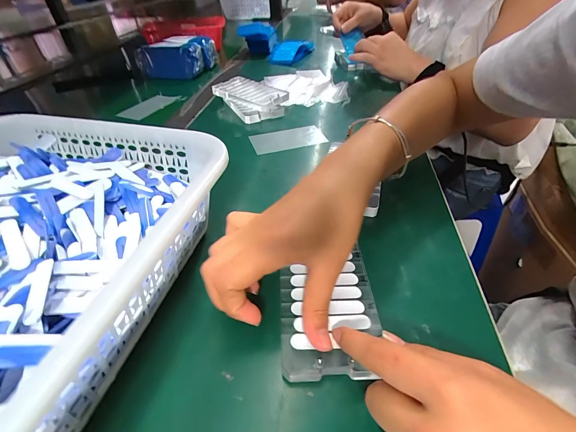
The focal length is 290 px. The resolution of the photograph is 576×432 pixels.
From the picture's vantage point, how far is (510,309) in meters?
0.334

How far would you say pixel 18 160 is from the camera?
0.273 meters

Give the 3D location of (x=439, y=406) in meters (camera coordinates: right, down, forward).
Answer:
(0.062, 0.078, 0.120)

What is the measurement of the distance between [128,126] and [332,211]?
0.209 meters

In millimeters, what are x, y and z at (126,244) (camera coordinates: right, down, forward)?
(-126, 22, 227)

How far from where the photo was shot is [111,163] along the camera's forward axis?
0.903ft

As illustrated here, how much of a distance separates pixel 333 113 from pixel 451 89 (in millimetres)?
217

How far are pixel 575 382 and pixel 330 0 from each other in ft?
4.340

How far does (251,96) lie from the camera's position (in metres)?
0.489

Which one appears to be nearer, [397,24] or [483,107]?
[483,107]

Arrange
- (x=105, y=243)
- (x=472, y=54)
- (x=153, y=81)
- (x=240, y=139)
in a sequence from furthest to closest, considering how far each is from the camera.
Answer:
(x=153, y=81), (x=472, y=54), (x=240, y=139), (x=105, y=243)

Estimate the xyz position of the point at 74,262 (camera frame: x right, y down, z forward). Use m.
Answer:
(-0.151, 0.033, 0.207)

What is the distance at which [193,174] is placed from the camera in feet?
0.890

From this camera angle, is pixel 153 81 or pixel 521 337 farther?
pixel 153 81

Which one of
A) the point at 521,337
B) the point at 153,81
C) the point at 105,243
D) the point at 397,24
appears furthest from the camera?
the point at 397,24

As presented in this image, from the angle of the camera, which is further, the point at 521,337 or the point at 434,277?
the point at 521,337

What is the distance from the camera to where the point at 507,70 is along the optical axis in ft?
0.830

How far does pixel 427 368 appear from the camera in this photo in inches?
5.20

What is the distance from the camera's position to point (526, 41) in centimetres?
24.0

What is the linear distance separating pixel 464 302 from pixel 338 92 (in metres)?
0.435

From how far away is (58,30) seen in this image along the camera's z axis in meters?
1.114

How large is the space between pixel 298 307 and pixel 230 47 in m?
1.296

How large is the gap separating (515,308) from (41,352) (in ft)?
1.400
